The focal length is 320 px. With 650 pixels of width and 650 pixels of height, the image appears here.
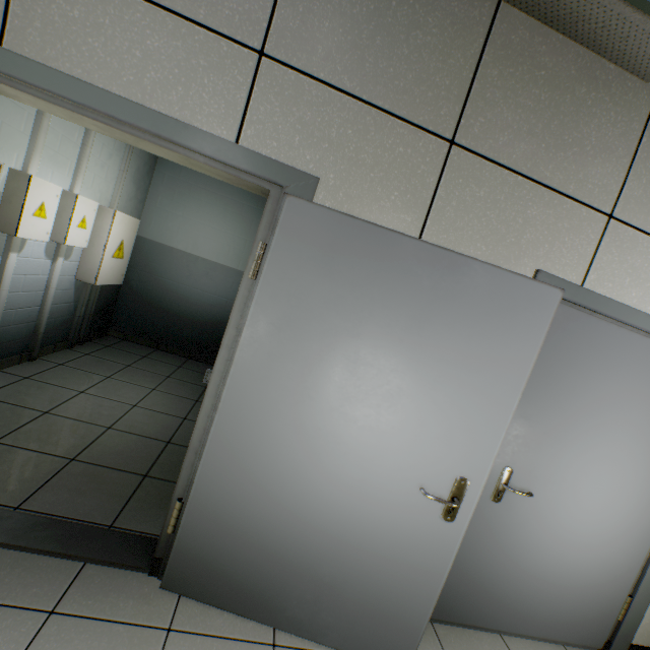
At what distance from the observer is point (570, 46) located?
164 cm

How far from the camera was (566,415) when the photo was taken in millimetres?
1912

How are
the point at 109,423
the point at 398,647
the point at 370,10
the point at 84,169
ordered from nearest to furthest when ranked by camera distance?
the point at 370,10, the point at 398,647, the point at 109,423, the point at 84,169

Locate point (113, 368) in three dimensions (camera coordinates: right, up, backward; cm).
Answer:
(-258, -53, -396)

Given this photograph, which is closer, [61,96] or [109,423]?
[61,96]

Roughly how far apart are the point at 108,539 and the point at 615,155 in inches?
136

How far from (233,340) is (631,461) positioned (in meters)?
2.52

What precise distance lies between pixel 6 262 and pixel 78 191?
102 centimetres

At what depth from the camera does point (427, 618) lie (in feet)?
5.24

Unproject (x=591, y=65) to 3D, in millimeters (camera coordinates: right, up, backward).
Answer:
(1366, 1329, -1665)

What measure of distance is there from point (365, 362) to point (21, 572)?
1880 millimetres

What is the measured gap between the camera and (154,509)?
2125mm

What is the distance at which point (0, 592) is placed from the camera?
4.65 feet

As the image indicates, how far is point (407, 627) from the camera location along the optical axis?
63.2 inches

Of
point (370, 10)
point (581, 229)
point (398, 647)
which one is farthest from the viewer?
point (581, 229)

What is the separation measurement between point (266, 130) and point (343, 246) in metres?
0.65

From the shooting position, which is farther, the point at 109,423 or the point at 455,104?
the point at 109,423

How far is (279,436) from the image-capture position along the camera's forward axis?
155cm

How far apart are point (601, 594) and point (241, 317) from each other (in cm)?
293

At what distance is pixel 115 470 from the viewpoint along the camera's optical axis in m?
2.34

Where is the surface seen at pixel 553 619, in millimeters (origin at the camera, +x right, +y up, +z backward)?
(1481, -1910, -2111)

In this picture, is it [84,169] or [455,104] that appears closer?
[455,104]

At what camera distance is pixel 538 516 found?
1.99 m
